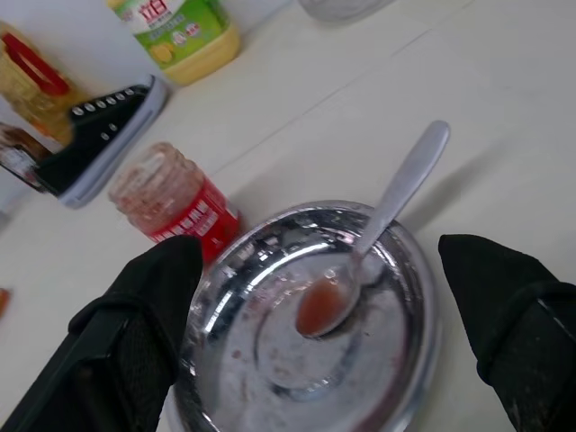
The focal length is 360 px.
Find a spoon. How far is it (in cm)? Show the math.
Position in the image: (330, 297)
Edges: (303, 335), (447, 142)
Apparent span = sqrt((447 - 303)^2 + (335 - 142)^2) = 241 px
Actual span: about 13.0 cm
Distance from the camera = focal length * actual span / apparent span = 360 * 13.0 / 241 = 19.4 cm
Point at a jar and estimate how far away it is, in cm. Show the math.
Position in the image: (163, 193)
Edges: (147, 235), (206, 177)
Apparent span = sqrt((206 - 147)^2 + (235 - 177)^2) = 83 px
Actual span: about 5.4 cm
Distance from the camera = focal length * actual span / apparent span = 360 * 5.4 / 83 = 23.4 cm
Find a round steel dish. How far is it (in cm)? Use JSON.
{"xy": [255, 377], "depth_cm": 18.0}
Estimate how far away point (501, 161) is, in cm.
19.1
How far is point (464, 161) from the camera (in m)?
0.204
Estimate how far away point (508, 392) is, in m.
0.070
